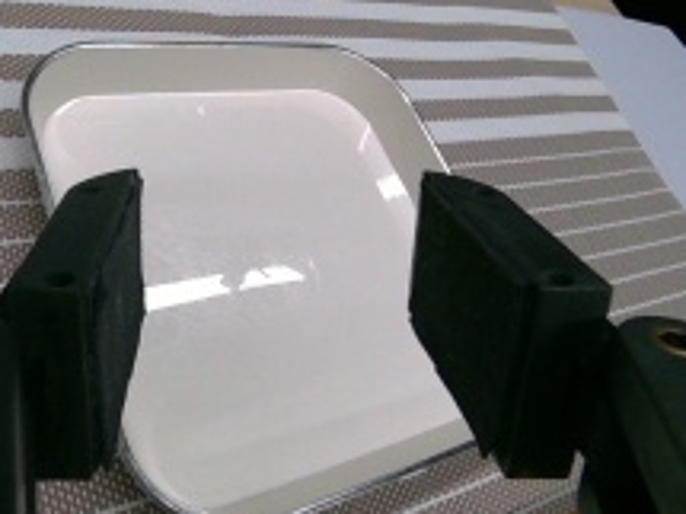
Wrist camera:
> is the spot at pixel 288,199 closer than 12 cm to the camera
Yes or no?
No.
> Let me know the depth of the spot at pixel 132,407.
17.6 cm.
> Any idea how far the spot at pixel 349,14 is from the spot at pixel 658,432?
27.3 cm.
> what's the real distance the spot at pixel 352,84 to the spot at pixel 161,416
15.4 cm.
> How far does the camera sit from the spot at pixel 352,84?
27.4 cm.
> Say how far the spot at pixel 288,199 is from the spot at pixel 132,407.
9.3 cm.
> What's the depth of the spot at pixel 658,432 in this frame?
6.7 cm.
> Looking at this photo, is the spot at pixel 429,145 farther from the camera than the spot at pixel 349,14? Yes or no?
No.
